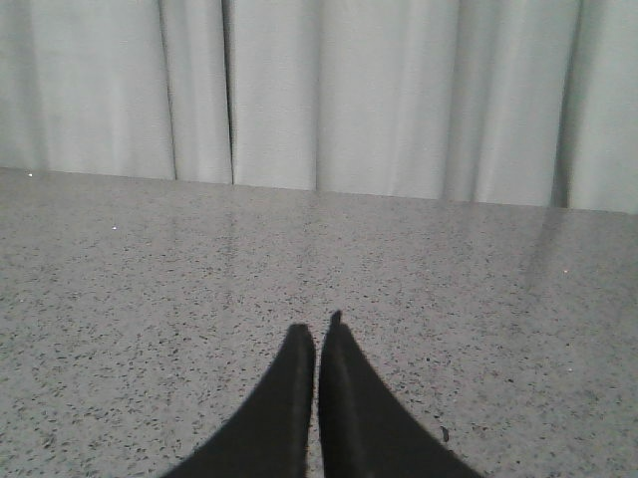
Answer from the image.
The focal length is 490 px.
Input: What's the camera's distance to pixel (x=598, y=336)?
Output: 32.8 centimeters
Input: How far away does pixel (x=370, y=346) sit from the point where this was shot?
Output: 30.0 centimeters
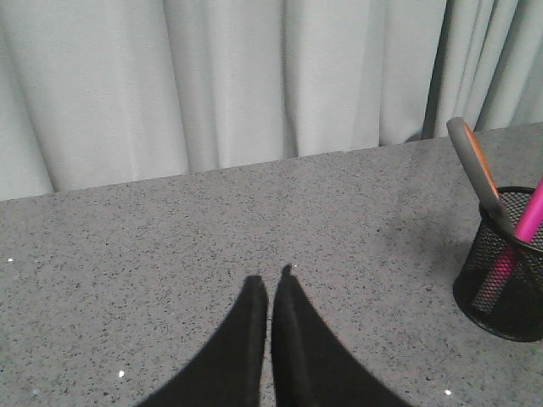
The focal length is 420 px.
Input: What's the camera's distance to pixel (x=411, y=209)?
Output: 48.9 centimeters
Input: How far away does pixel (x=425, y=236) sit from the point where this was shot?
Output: 44.8 centimeters
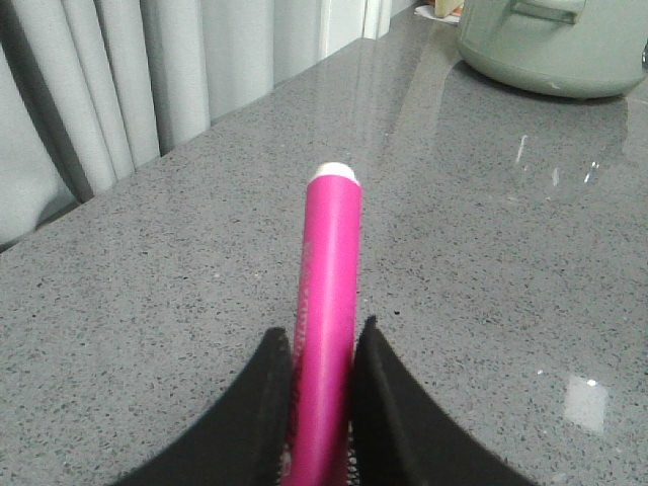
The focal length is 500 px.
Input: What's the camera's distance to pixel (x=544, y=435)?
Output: 26.3 centimeters
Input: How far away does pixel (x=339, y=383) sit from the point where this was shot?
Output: 10.2 centimeters
